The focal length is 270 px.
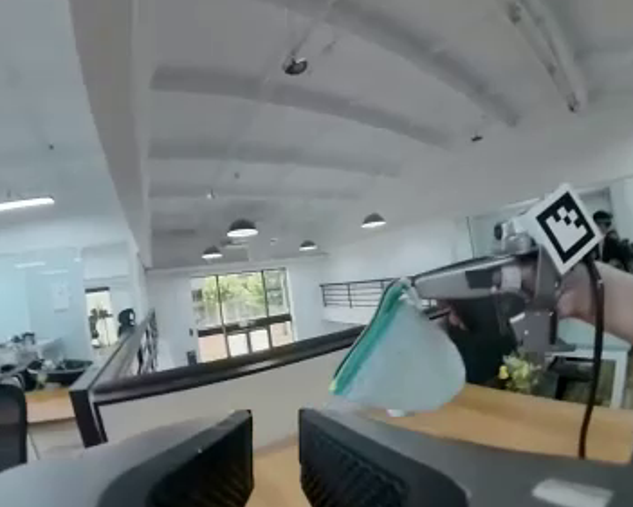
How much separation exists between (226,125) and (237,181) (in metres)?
1.78

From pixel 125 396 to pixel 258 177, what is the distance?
543.5 cm

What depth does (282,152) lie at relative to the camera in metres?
5.04

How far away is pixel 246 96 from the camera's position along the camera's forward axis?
10.628 feet

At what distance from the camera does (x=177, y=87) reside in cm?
275.5

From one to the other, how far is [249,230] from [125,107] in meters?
3.46

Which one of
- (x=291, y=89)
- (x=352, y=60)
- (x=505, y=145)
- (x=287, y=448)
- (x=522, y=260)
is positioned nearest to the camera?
(x=522, y=260)

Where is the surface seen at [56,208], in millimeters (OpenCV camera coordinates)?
(-4678, -966, 3665)

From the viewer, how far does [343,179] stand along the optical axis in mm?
6534

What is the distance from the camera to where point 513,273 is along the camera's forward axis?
227 mm

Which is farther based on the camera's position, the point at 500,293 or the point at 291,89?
the point at 291,89

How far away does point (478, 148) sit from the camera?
546.3 centimetres

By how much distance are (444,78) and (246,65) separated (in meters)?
2.51

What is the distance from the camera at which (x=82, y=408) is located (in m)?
0.52

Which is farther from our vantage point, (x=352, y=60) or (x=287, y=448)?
(x=352, y=60)

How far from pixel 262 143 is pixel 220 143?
2.370 feet

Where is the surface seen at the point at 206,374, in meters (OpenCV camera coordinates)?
(-0.312, 0.347, 0.690)

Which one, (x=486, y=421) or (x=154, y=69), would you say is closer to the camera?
(x=486, y=421)

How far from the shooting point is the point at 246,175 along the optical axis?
5344mm

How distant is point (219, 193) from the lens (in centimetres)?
571.1

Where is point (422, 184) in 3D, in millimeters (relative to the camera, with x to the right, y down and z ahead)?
(2610, -1691, 6545)

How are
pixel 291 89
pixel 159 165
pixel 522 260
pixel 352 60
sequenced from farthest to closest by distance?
pixel 159 165, pixel 291 89, pixel 352 60, pixel 522 260

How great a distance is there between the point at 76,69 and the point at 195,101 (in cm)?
150.6
